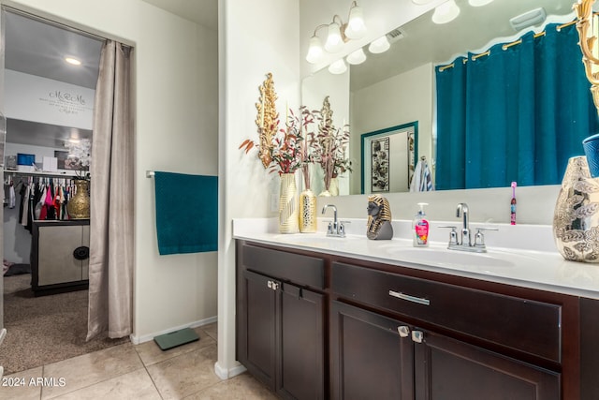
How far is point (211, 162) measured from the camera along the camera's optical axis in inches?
99.6

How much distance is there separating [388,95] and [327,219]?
833 mm

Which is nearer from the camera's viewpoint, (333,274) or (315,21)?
(333,274)

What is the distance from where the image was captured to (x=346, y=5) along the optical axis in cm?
179

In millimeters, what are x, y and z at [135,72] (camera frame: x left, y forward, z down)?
(1233, 2129, -955)

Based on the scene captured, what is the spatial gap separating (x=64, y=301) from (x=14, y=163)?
8.20ft

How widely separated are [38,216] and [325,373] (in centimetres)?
452

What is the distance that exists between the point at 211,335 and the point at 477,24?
2.54m

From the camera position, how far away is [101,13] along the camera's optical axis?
1987mm

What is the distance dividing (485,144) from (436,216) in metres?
0.38

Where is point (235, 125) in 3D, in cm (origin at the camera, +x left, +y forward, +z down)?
(39, 174, -45)

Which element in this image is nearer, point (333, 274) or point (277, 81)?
point (333, 274)

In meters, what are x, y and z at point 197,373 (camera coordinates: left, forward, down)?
(0.62, 1.71, 1.04)

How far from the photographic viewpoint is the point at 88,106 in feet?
11.5

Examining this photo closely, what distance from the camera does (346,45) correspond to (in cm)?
182

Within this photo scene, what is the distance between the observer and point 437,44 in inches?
54.9

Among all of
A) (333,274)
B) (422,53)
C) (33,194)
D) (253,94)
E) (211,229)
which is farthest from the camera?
(33,194)

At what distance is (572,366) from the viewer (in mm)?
583

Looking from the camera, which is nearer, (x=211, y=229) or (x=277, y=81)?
(x=277, y=81)

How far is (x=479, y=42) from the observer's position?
126cm

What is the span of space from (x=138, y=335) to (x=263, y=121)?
5.90 ft

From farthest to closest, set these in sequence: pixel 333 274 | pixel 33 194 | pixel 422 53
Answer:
pixel 33 194, pixel 422 53, pixel 333 274

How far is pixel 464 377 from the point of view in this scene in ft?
2.41
